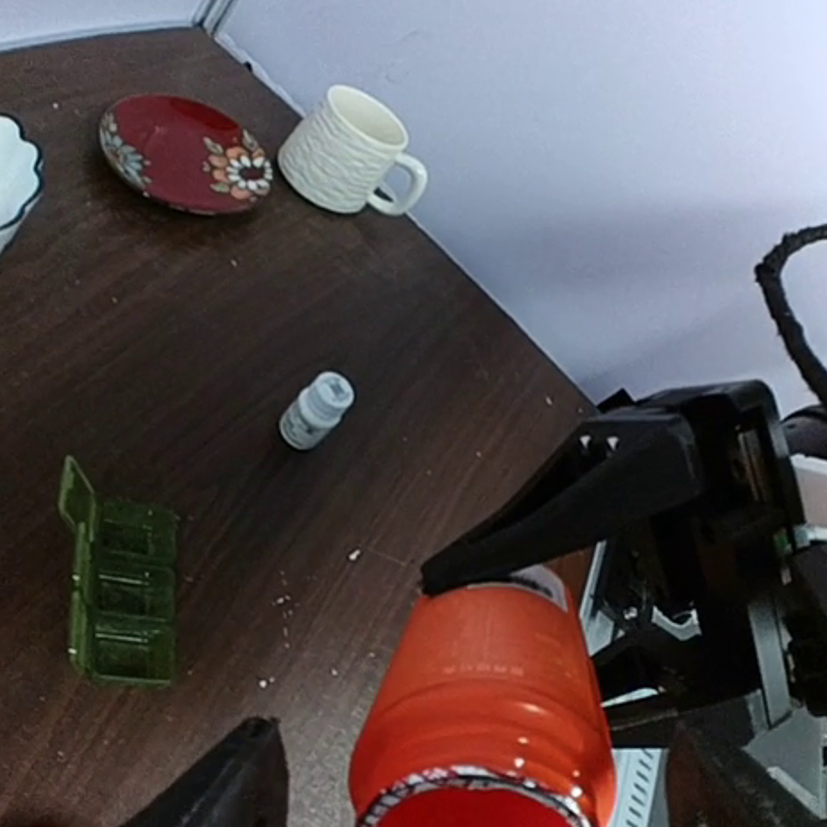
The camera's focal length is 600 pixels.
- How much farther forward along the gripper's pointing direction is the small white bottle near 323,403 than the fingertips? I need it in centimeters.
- Approximately 26.0 cm.
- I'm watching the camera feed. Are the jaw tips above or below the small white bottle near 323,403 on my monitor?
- Below.
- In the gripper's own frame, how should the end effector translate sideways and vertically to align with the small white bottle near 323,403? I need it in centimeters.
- 9.1 cm to the left, 3.3 cm down.
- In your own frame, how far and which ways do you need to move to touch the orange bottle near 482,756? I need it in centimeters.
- 0.1 cm to the right, 0.6 cm up, 0.4 cm back.
